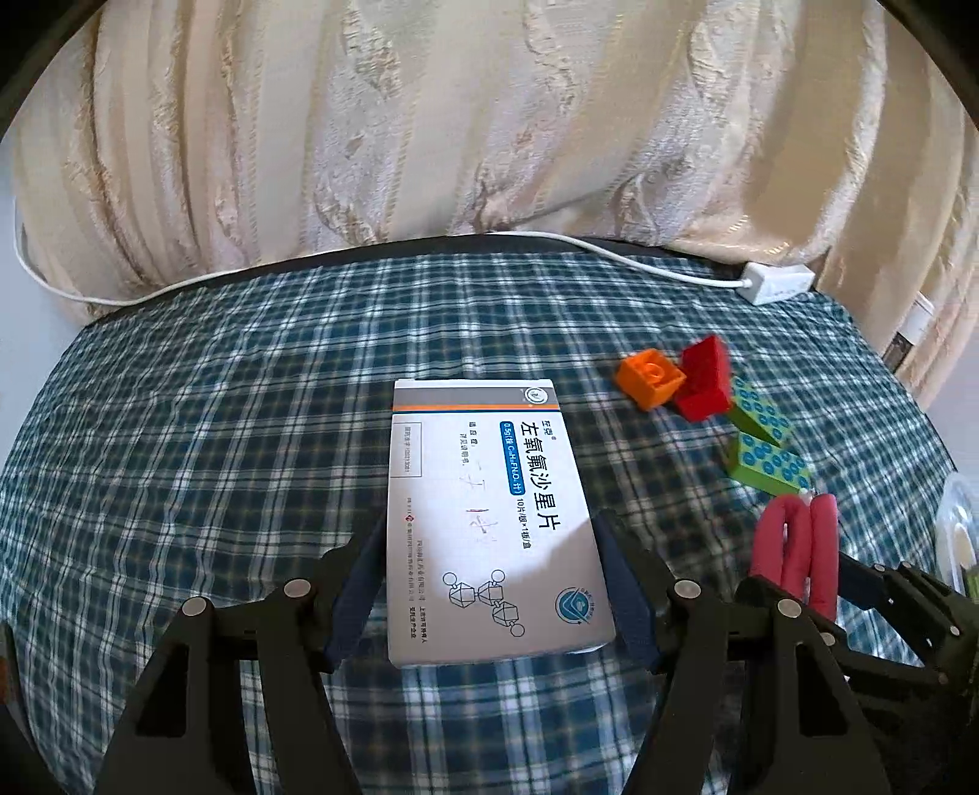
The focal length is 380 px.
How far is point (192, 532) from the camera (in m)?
0.15
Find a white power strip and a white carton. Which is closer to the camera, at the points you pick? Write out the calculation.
White power strip: pixel (770, 285), depth ≈ 33.2 cm
White carton: pixel (494, 570), depth ≈ 9.9 cm
Depths: 9.9 < 33.2
Answer: white carton
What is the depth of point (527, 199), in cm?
35.2
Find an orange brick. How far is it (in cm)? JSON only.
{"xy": [647, 377], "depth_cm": 22.1}
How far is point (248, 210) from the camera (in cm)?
30.6
